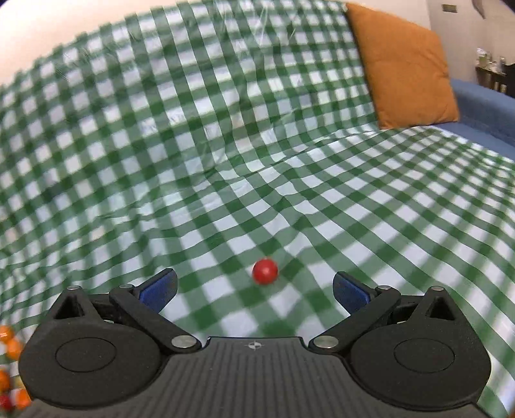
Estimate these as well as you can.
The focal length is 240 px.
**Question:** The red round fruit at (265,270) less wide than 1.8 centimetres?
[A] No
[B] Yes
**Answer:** A

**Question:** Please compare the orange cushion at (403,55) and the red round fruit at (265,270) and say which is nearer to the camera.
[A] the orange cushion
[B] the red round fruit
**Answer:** B

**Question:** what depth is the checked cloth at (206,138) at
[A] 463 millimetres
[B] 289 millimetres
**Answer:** A

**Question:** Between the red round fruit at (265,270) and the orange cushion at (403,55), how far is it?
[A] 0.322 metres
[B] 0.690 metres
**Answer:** B

